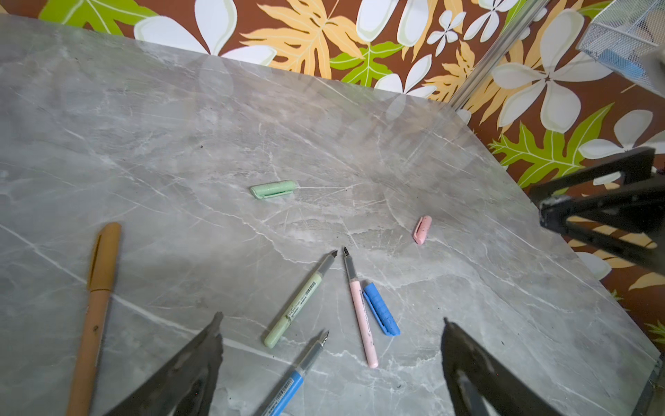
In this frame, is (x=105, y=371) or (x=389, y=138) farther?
(x=389, y=138)

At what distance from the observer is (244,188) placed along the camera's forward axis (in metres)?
0.297

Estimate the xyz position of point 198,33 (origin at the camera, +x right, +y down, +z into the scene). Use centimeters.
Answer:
(-22.9, -27.8, 40.3)

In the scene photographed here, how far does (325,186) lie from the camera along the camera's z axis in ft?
1.157

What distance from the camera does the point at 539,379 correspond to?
30.5cm

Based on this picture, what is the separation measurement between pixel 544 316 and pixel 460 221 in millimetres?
182

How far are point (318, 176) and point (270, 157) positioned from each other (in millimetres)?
75

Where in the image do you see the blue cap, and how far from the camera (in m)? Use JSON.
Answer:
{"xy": [381, 309], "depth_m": 0.265}

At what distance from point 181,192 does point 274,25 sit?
351 millimetres

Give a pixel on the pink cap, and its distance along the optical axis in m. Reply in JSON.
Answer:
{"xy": [422, 230], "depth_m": 0.363}

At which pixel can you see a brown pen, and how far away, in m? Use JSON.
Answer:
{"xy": [95, 313], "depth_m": 0.176}

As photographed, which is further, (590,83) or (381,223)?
(590,83)

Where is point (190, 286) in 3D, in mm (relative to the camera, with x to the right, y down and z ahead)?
(-131, 71, 217)

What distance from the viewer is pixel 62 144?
244 mm

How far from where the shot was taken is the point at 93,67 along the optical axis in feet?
1.030

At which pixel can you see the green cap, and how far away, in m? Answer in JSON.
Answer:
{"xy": [274, 189], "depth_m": 0.304}

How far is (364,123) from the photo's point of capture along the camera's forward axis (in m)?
0.499

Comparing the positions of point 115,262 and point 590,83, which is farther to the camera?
point 590,83

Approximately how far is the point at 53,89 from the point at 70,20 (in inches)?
5.77

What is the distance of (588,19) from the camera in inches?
20.53

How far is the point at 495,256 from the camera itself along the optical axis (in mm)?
414
